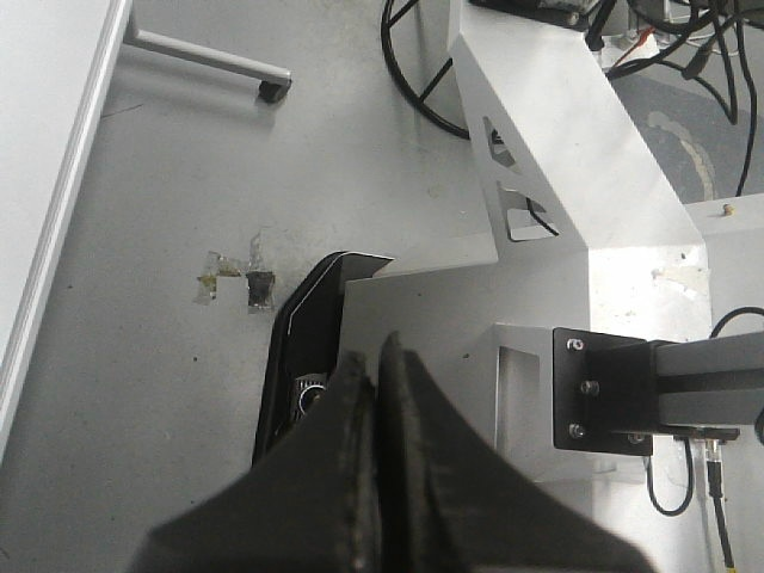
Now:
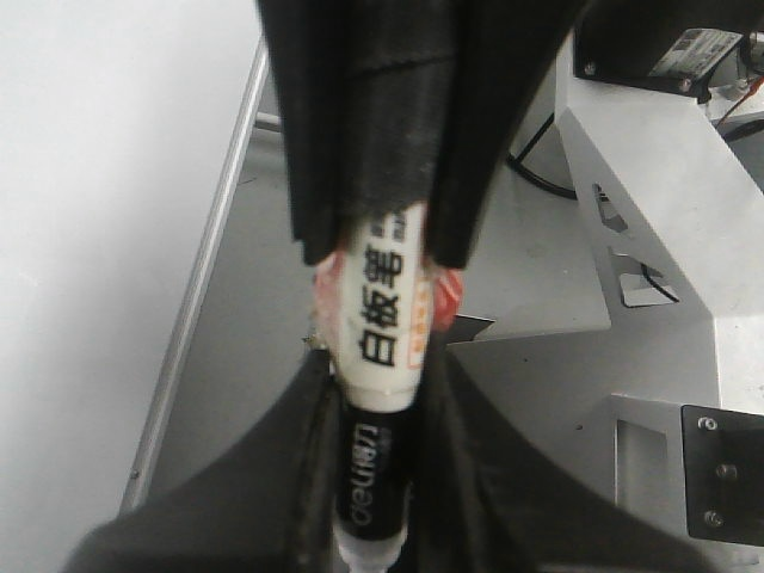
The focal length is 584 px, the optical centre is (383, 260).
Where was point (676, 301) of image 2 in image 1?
[556, 234]
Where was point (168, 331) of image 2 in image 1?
[25, 261]
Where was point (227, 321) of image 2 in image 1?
[112, 260]
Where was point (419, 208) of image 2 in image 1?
moved
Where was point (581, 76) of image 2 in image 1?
[475, 3]
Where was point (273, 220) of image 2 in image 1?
[162, 152]
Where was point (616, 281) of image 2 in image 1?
[503, 215]
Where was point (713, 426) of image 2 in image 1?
[580, 346]
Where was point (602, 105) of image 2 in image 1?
[493, 34]
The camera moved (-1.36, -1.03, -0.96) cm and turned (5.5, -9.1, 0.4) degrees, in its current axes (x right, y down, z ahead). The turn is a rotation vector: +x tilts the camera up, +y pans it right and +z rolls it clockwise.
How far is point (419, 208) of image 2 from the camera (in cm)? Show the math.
Same point in image 1: it moved, so can't triangulate
Depth: about 9.2 cm
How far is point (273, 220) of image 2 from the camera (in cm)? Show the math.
Same point in image 1: (162, 152)
Lens distortion: small
With the camera's turn undone = (162, 152) rotated by (-5.5, 9.1, -0.4) degrees = (264, 214)
Disparity in x = 264 - 273 = -9 px, too small to triangulate
Depth: about 115.5 cm
